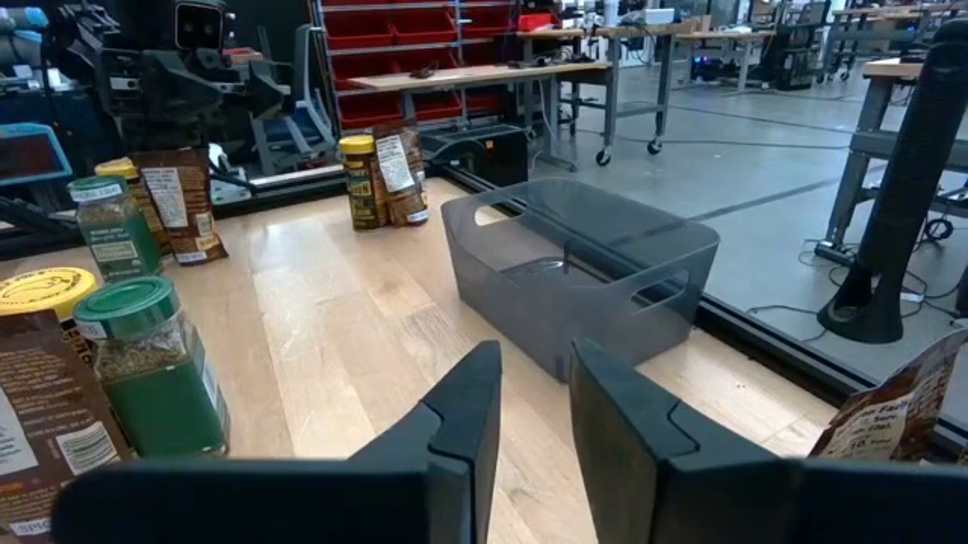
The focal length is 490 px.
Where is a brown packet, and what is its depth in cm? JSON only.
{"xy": [173, 171], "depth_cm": 49.7}
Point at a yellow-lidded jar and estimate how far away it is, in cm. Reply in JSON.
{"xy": [357, 145], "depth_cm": 55.9}
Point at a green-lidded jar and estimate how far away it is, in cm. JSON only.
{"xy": [153, 367], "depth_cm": 24.9}
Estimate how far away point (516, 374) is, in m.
0.347
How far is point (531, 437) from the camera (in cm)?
29.3
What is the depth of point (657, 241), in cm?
39.7
